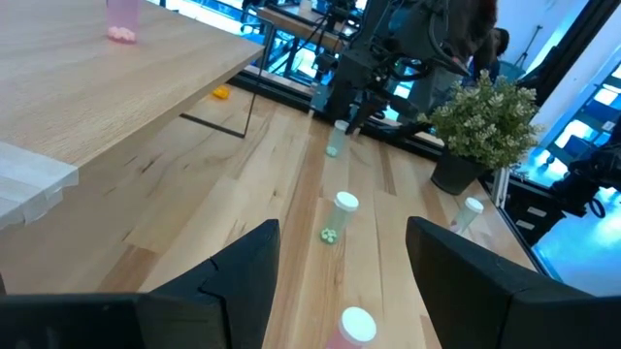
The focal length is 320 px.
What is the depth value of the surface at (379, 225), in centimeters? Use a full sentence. Along the camera's viewing axis, the surface at (379, 225) is 44.7 centimeters out.
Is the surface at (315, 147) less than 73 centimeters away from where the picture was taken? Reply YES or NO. YES
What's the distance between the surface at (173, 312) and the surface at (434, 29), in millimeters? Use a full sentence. Taking depth into account, the surface at (173, 312) and the surface at (434, 29) are 447 millimeters apart.
